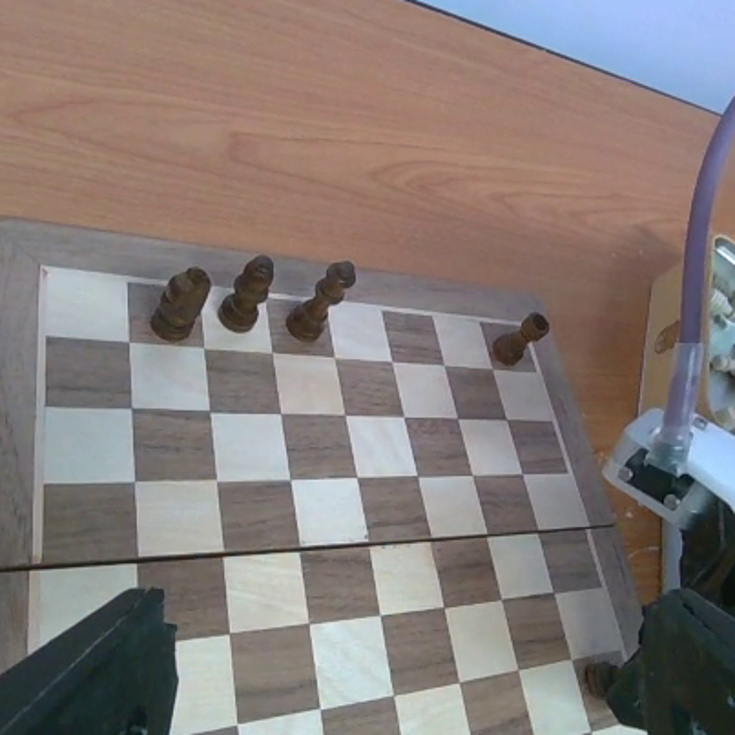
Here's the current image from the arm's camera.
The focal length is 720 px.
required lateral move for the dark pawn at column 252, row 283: left
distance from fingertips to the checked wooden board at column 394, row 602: 8.0in
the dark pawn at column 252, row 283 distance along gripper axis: 8.1in
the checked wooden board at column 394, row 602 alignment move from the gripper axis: 0.2in to the left / 5.3in down
